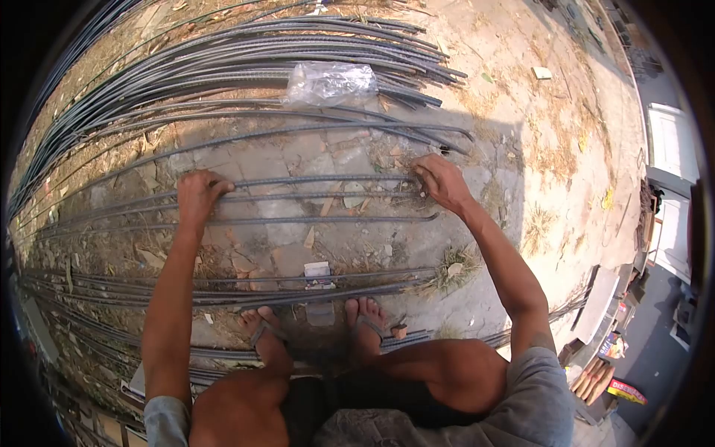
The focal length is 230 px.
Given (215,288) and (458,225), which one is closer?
(215,288)

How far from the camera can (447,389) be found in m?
0.22

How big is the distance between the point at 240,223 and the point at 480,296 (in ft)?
2.50

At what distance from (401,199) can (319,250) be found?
225mm

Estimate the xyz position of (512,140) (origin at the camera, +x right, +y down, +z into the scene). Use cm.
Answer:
(49.7, -30.3, 54.9)

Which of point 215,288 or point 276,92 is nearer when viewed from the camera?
point 276,92

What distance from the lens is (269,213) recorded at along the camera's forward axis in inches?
18.80

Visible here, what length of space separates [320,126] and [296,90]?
3.81 inches

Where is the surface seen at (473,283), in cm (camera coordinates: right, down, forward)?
(38.4, 15.2, 66.1)

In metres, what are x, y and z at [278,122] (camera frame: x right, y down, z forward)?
(-0.168, -0.250, 0.438)

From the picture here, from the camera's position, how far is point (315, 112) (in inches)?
17.20

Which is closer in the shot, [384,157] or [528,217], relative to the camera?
[384,157]

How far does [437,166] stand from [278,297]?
17.80 inches

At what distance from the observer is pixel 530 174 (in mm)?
583

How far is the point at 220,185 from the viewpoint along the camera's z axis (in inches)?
16.05

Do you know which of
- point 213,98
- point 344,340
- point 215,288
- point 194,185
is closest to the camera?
point 194,185

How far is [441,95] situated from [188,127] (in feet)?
2.09

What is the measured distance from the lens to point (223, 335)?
0.54 m

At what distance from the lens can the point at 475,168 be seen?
536 millimetres

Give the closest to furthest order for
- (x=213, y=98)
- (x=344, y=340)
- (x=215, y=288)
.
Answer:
1. (x=213, y=98)
2. (x=215, y=288)
3. (x=344, y=340)

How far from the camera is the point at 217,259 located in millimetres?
487

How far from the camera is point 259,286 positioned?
50.9cm

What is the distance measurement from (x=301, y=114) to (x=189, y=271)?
1.252 feet
